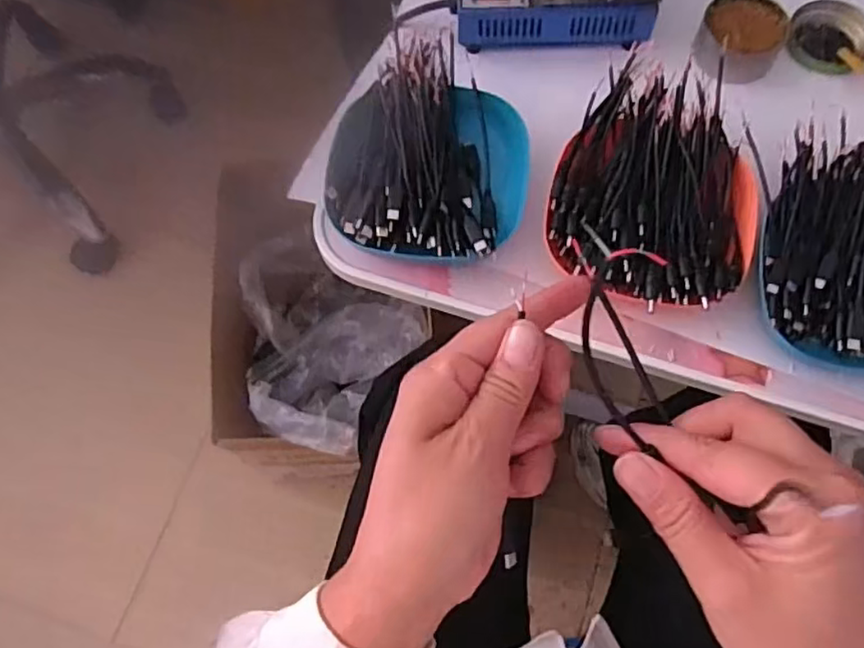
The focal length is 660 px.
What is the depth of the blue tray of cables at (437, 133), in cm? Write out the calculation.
Edges: (441, 31), (439, 261)
True span ≈ 16.5 cm
Apparent span = sqrt((441 - 439)^2 + (261 - 31)^2) = 230 px
Depth = focal length * true span / apparent span = 660 * 16.5 / 230 = 47.3 cm
